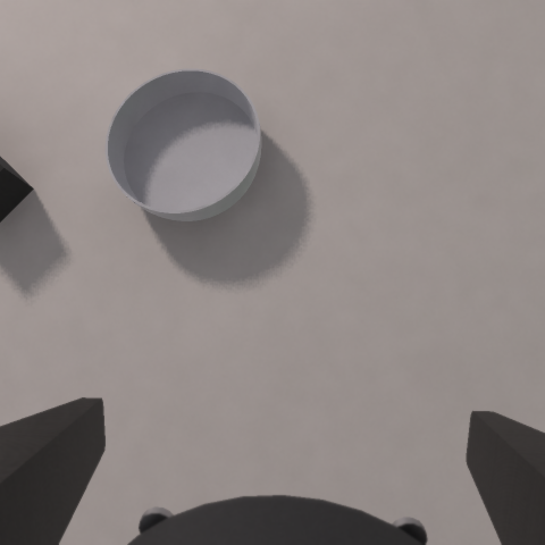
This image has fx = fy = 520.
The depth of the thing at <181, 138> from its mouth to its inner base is 1.9 cm.
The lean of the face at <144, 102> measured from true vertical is 9 deg.
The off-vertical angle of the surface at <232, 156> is 90 deg.
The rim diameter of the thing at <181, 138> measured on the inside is 9.0 cm.
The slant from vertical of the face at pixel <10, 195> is 0 deg.
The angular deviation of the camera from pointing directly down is 16 deg.
